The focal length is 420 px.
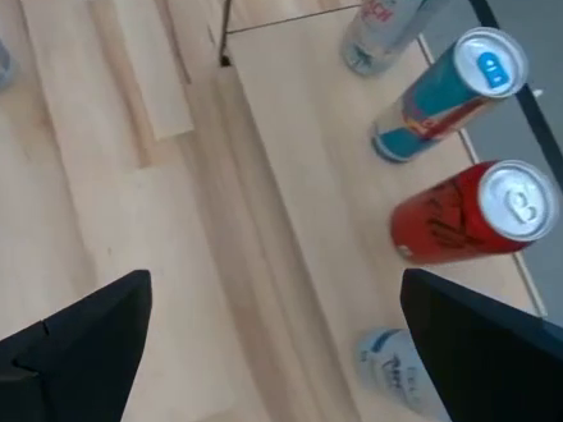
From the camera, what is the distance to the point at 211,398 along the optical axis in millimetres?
371

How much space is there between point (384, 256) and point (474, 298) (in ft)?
1.001

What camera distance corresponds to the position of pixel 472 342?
0.083 meters

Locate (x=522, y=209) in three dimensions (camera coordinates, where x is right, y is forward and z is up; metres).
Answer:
(0.156, 0.284, 0.001)

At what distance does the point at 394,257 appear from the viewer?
390 mm

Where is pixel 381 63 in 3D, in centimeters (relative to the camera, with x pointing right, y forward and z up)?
(9.4, 40.3, 14.0)

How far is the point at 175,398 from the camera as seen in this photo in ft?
1.196

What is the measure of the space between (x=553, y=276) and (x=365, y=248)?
1347 mm

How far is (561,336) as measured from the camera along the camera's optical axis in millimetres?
73

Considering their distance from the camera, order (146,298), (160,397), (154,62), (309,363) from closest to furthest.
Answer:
(146,298) < (160,397) < (309,363) < (154,62)

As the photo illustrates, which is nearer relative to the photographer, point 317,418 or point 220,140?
point 317,418

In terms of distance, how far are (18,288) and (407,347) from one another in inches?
13.05

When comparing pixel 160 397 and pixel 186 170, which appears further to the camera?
pixel 186 170

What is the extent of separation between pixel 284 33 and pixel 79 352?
0.408 m

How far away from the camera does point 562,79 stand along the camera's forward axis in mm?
1631

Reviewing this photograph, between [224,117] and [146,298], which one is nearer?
[146,298]

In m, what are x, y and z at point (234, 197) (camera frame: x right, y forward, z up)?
(-0.048, 0.417, 0.013)

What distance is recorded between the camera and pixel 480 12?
63.97 inches

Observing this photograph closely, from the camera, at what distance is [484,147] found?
4.910 feet

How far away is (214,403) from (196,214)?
6.96 inches

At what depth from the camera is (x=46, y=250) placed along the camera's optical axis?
1.203 ft

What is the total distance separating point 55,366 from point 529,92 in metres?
1.843

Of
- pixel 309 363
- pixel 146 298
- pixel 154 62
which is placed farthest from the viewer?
pixel 154 62
